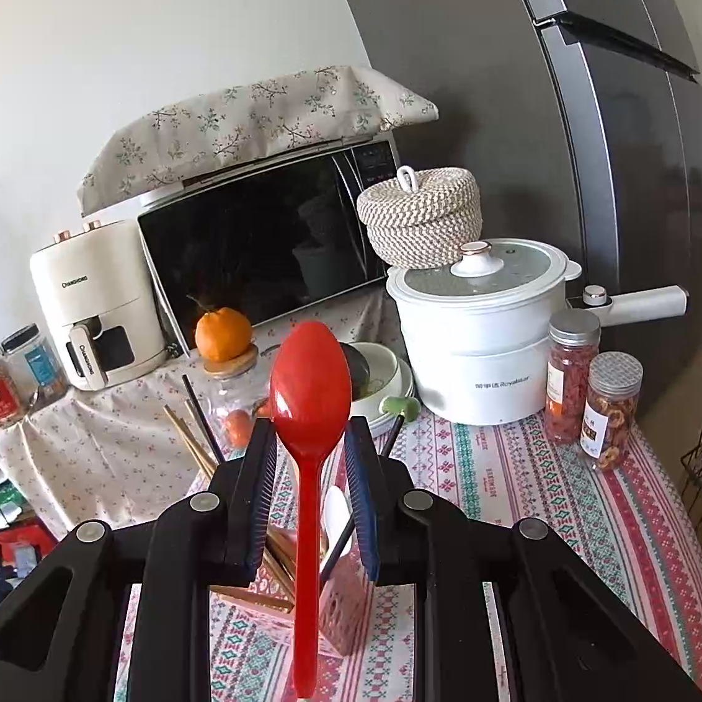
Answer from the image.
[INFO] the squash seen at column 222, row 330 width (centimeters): 8
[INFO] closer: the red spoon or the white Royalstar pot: red spoon
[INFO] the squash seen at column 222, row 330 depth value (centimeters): 50
